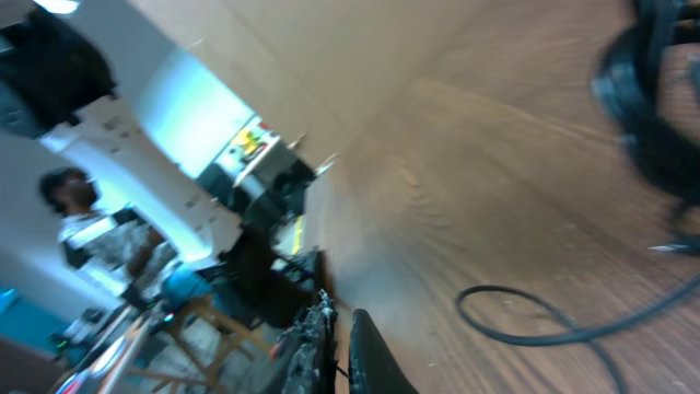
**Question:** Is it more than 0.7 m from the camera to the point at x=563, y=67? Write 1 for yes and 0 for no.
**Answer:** 0

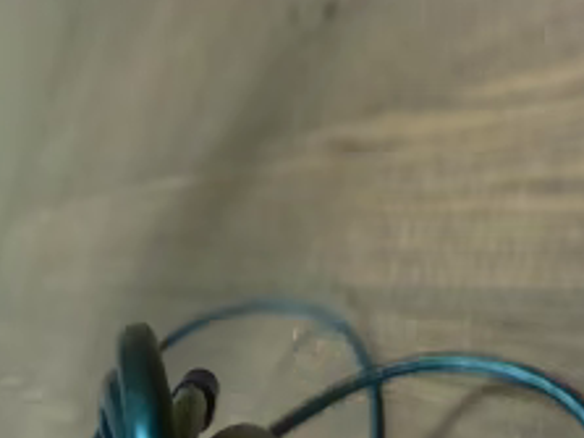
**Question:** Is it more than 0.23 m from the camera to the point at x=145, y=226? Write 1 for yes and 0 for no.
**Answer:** 1

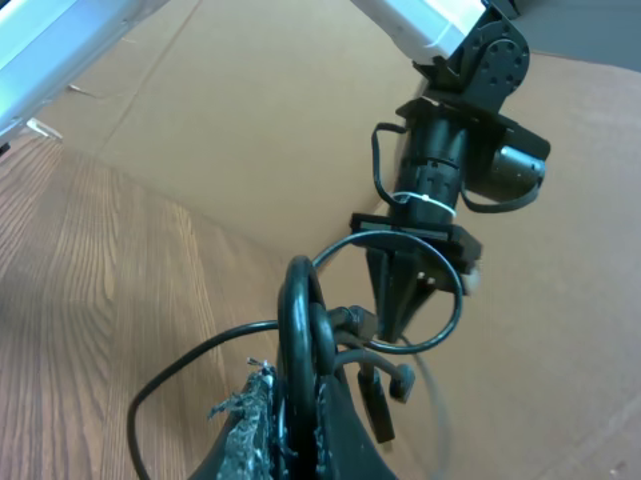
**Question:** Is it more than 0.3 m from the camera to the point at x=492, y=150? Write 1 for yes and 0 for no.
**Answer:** 1

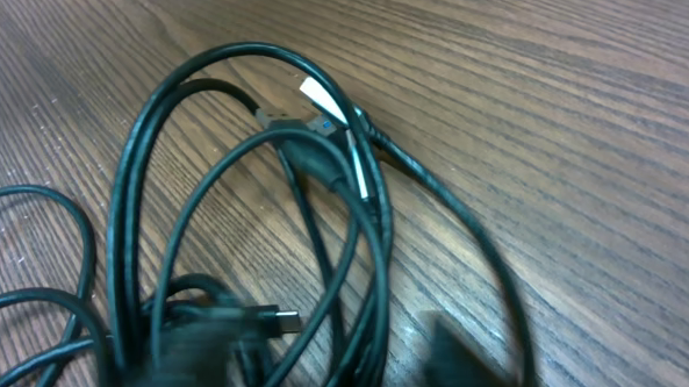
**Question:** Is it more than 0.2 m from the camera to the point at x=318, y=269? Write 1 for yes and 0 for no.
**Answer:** 0

